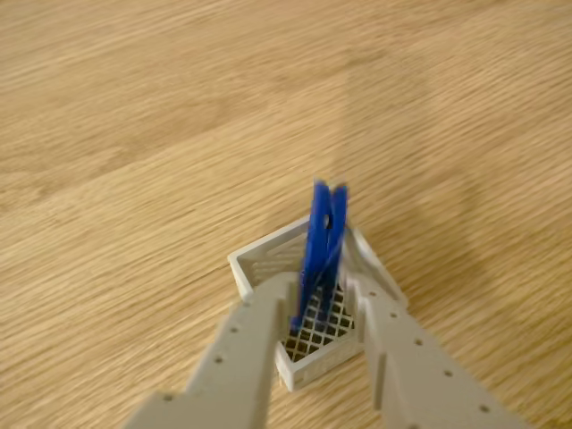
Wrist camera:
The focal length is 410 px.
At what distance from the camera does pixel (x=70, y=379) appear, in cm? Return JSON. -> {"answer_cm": 13.2}
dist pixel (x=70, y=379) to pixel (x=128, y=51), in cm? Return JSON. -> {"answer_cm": 18.9}
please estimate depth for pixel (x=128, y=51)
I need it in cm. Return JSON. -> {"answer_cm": 22.5}
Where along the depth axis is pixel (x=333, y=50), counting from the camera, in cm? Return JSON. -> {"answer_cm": 22.3}
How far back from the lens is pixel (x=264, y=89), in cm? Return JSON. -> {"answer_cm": 20.6}
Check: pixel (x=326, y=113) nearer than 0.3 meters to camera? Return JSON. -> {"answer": true}
